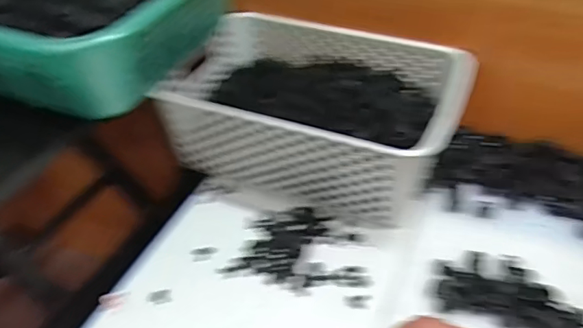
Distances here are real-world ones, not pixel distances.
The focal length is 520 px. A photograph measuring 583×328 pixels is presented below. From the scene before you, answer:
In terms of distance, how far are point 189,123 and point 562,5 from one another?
0.453m

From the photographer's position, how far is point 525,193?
0.541 m

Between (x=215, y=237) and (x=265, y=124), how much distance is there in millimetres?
128

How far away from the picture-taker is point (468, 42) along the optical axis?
67.1 cm

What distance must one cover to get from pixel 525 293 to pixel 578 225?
0.120m

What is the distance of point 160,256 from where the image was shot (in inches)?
20.26

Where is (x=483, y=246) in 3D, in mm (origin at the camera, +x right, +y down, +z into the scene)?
(184, 79, 492)

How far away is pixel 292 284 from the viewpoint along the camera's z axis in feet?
1.606

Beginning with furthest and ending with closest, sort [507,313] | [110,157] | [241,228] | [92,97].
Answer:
[110,157] > [241,228] > [92,97] > [507,313]

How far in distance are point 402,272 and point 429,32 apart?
354 millimetres

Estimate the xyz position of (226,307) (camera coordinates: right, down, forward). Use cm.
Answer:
(-6.0, 13.2, 47.7)

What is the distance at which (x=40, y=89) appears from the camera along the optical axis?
19.46 inches

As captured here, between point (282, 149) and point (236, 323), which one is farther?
point (282, 149)

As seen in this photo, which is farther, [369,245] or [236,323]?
[369,245]

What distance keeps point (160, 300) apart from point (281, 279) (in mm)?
113

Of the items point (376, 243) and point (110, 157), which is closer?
point (376, 243)

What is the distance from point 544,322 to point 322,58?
39.2 centimetres

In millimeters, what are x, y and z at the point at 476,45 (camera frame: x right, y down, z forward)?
(240, -154, 668)

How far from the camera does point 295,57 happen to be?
68.1cm

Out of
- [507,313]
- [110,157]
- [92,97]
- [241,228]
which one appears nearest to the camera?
[507,313]

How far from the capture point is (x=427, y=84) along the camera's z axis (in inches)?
24.24

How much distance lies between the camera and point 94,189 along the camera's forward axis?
2.197 feet

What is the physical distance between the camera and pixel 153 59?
1.663 ft
